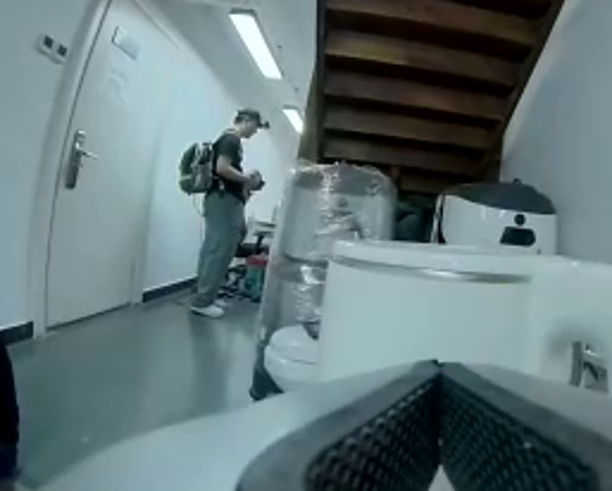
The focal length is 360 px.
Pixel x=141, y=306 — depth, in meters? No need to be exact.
I'd say 2.97 meters.

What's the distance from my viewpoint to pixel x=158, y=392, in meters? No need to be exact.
Approximately 1.76 meters.

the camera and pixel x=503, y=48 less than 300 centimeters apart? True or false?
True.

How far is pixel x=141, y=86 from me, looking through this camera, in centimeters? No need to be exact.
260 centimeters from the camera.

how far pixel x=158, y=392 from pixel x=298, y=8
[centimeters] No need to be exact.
They're about 268 centimeters apart.

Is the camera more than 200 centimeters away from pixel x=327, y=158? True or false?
True.

